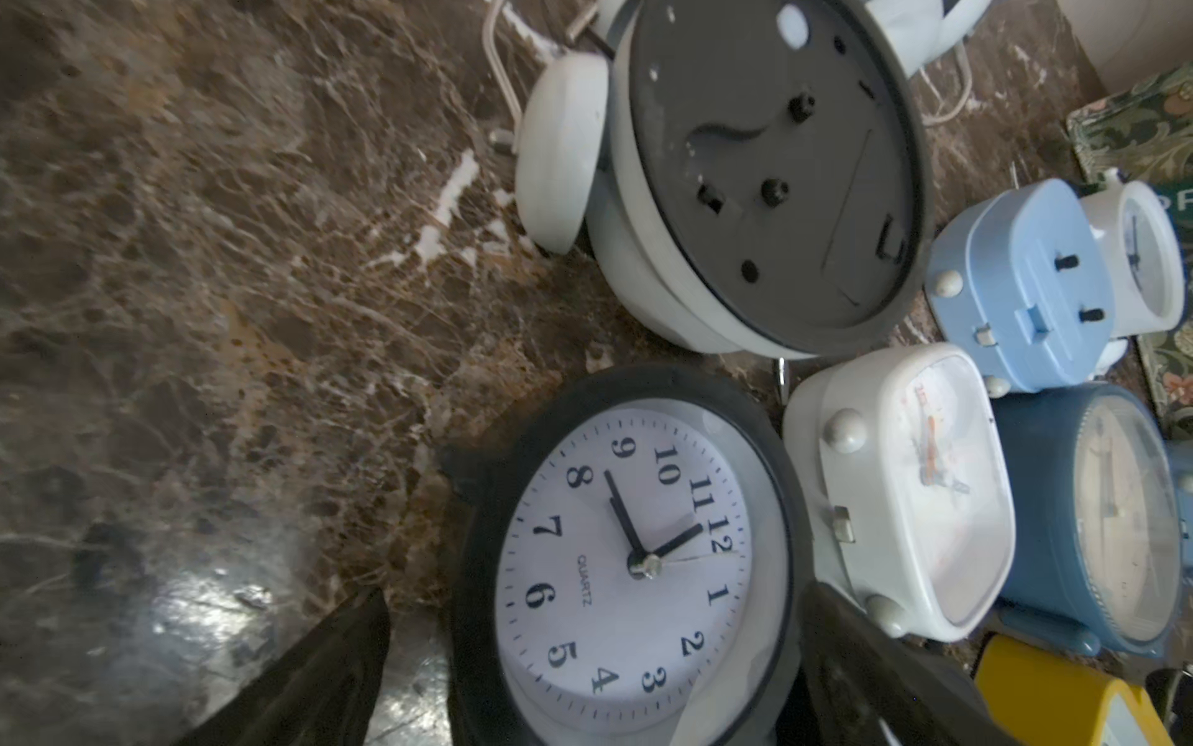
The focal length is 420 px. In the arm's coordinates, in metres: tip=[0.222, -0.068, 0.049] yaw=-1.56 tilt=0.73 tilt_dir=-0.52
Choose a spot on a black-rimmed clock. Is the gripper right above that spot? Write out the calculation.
Black-rimmed clock: at (638, 554)
Spot straight below the gripper: (575, 594)
Gap right in the picture ~ 0.017 m
Gap up in the picture ~ 0.007 m
Picture right, in the arm's axes = (cos(yaw), sin(yaw)) = (cos(-1.56), sin(-1.56)) = (0.011, -1.000)
Picture up, in the arm's axes = (-sin(yaw), cos(yaw)) = (1.000, 0.011)
Move = gap right * picture right + gap up * picture up = 0.017 * (0.011, -1.000) + 0.007 * (1.000, 0.011) = (0.007, -0.017) m
New position = tip + move = (0.222, -0.068) + (0.007, -0.017) = (0.229, -0.085) m
Length of the move = sqrt(0.007**2 + (-0.017)**2) = 0.018 m
Lined up (within 0.02 m)? 0.018 < 0.02, so yes
